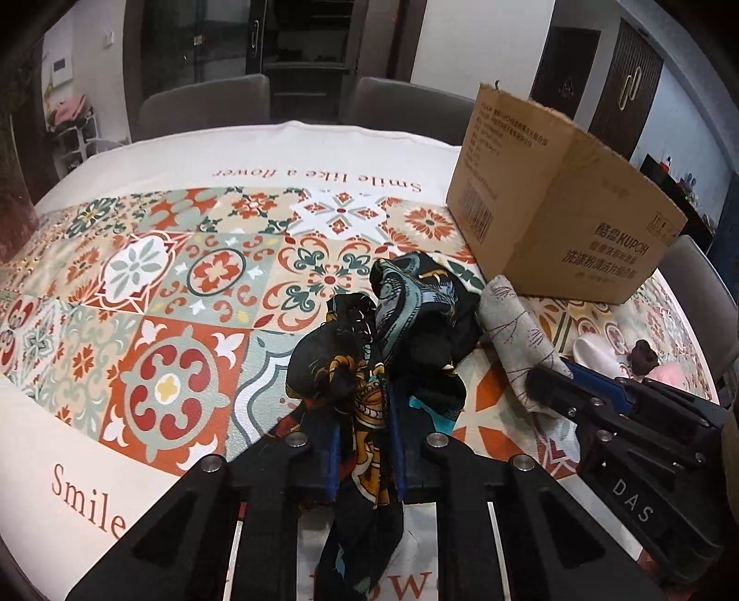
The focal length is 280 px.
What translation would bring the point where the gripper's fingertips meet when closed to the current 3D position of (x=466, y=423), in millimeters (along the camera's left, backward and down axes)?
(-59, -21, 29)

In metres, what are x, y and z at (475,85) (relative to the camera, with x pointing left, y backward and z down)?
(-0.508, -0.925, -1.065)

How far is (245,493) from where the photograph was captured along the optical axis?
0.061m

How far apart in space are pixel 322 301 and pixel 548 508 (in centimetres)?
17.5

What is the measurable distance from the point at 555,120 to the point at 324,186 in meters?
0.248

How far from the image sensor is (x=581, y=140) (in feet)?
0.352

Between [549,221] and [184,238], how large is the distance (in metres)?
0.301

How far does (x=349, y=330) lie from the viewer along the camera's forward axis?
0.372ft

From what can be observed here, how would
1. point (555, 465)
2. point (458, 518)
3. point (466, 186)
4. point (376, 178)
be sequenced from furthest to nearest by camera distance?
point (376, 178), point (466, 186), point (555, 465), point (458, 518)

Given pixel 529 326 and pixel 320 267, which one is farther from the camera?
pixel 320 267

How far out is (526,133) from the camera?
146mm

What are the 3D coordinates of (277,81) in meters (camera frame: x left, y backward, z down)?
(0.970, -2.221, -2.560)

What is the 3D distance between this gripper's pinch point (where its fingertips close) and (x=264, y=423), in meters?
0.059

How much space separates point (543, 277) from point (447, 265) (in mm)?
86

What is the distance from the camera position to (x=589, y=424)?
0.263 feet

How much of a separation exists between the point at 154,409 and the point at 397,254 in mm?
215

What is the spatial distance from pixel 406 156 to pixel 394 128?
0.197 metres

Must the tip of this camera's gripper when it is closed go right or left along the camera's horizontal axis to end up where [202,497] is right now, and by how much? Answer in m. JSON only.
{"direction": "left", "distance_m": 0.040}

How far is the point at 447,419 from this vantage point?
0.107 meters

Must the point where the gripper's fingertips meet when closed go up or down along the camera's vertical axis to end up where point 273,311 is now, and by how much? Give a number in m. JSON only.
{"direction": "up", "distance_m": 0.037}

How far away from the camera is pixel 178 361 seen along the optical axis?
14.9 cm

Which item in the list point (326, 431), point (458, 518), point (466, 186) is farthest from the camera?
point (466, 186)

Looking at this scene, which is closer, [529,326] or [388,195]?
[529,326]

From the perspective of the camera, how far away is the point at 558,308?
228 mm

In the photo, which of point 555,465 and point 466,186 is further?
point 466,186

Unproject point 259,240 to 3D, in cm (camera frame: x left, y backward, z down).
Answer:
(9.1, -22.6, -6.3)

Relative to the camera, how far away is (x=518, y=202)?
17.1cm
